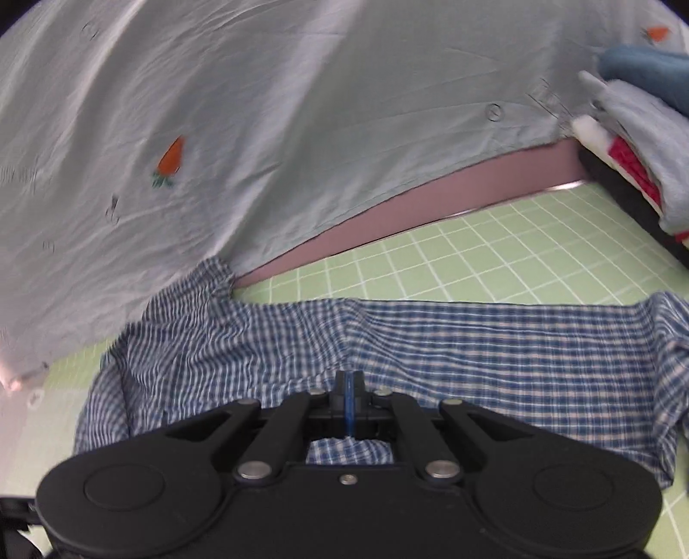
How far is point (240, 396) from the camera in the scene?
0.861ft

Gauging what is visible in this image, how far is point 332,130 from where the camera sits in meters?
0.352

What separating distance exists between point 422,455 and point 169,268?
0.465 meters

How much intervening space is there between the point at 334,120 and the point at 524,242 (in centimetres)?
26.5

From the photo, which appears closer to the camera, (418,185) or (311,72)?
(311,72)

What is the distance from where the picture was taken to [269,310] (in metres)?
0.331

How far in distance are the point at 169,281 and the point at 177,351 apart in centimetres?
14.9

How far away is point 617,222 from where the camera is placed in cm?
29.7

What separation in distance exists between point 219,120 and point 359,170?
18.7 cm

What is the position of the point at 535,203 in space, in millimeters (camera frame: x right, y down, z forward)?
(255, -133, 379)

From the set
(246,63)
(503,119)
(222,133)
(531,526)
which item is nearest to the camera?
(531,526)

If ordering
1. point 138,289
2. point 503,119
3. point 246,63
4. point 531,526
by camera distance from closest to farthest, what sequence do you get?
1. point 531,526
2. point 246,63
3. point 503,119
4. point 138,289

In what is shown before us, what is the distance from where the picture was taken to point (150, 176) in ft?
1.082

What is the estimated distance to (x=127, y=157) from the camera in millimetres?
307

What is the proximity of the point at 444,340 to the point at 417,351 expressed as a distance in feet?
0.082

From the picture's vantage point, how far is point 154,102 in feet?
0.886

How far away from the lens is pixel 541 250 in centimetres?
30.4

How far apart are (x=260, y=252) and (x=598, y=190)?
1.677 feet

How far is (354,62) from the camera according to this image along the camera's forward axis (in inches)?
11.49

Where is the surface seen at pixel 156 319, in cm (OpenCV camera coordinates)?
(-28.1, 3.1, 39.9)

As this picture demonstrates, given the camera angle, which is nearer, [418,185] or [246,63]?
[246,63]

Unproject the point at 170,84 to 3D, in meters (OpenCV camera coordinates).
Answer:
(-0.207, -0.245, 0.260)

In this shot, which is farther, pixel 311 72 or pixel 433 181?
pixel 433 181
